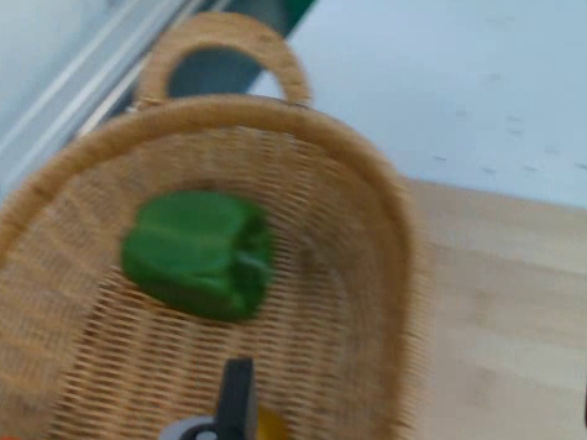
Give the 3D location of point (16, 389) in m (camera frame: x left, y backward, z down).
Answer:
(0.161, -0.430, 0.099)

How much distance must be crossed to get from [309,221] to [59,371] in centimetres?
17.8

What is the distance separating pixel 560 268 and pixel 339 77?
22.7 cm

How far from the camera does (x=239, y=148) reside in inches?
18.92

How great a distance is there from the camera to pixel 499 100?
0.545 meters

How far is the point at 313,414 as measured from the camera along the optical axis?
1.355 ft

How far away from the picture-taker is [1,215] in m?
0.440

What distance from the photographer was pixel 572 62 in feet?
1.817

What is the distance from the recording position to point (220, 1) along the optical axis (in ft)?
2.339

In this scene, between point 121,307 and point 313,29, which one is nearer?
point 121,307

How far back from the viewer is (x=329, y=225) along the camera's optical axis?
46.7 centimetres

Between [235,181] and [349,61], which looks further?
[349,61]

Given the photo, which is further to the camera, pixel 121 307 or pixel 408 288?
pixel 121 307

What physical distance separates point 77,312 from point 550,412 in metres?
0.285

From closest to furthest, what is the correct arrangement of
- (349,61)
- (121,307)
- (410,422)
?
(410,422), (121,307), (349,61)

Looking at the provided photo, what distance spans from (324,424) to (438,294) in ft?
0.363

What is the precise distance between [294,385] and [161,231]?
0.382 ft

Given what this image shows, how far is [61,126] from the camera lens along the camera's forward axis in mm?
618

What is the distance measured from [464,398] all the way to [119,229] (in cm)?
24.0

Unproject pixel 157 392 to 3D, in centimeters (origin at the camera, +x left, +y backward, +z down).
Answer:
(8.0, -43.7, 10.2)

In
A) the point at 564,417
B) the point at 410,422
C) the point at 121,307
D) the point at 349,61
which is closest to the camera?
the point at 410,422

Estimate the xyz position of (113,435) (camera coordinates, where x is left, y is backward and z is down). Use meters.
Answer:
(0.104, -0.427, 0.125)

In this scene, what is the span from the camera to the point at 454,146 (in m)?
0.528
